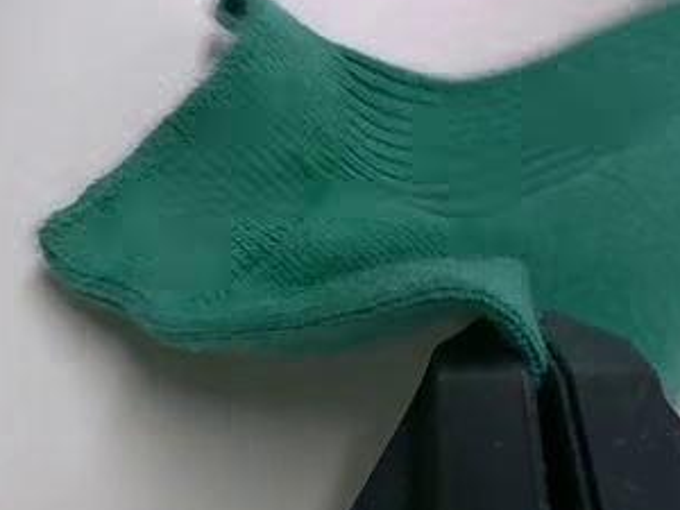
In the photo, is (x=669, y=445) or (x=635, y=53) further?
(x=635, y=53)

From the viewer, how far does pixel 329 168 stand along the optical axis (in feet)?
0.429

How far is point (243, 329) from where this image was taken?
0.350 feet

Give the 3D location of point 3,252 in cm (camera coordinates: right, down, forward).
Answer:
(-4.5, 0.0, 12.5)

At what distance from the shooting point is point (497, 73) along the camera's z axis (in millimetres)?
148

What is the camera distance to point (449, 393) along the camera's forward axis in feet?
0.235

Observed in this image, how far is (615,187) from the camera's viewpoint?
0.434 ft

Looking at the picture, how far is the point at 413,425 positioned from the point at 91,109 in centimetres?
8.5

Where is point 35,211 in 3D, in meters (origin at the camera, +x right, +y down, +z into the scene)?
(-0.042, -0.006, 0.129)

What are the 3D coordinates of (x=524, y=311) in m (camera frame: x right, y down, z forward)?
(0.018, 0.005, 0.084)

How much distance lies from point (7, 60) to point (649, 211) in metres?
0.098

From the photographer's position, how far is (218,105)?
0.125 meters

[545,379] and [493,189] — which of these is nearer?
[545,379]

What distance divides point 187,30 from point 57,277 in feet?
0.165

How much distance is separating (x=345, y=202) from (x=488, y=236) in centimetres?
2.1

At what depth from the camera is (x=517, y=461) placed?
0.066m

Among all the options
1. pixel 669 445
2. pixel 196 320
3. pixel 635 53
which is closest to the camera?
pixel 669 445

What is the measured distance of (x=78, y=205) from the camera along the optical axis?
0.408ft

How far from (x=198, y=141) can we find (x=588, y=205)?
0.057 m

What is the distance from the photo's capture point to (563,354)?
0.250 ft

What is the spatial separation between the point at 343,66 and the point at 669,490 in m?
0.095

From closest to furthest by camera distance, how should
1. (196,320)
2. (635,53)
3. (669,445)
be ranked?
(669,445) → (196,320) → (635,53)

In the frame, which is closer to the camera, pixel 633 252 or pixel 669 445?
pixel 669 445
